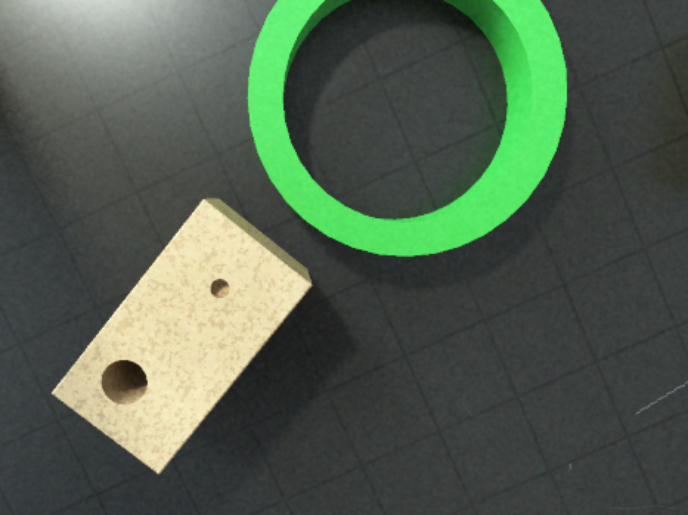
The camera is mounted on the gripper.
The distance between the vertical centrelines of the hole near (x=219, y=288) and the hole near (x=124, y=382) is 4cm.
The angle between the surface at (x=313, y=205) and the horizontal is 0°.
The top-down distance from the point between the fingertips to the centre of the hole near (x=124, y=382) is 5cm.
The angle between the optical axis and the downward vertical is 7°.
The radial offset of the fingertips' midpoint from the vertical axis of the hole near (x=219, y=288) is 4cm.
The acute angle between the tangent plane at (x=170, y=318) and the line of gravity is 90°.
